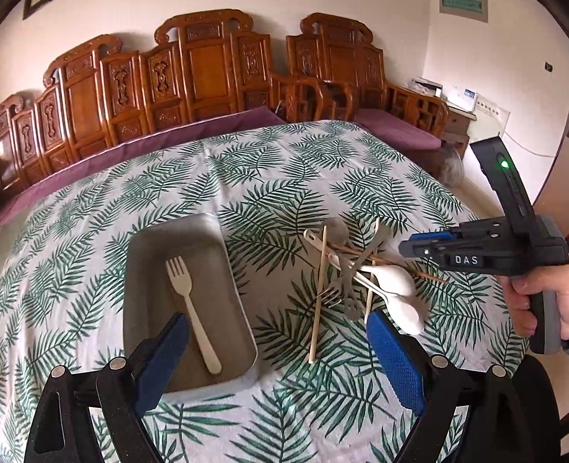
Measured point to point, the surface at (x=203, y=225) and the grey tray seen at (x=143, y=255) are 0.091m apart.
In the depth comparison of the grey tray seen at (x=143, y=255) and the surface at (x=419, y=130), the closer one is the grey tray seen at (x=143, y=255).
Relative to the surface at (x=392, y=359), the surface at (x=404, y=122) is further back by 1.103m.
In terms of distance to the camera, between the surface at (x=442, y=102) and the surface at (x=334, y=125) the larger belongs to the surface at (x=442, y=102).
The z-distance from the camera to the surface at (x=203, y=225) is 0.293m.
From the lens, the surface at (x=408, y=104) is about 1.197m away.
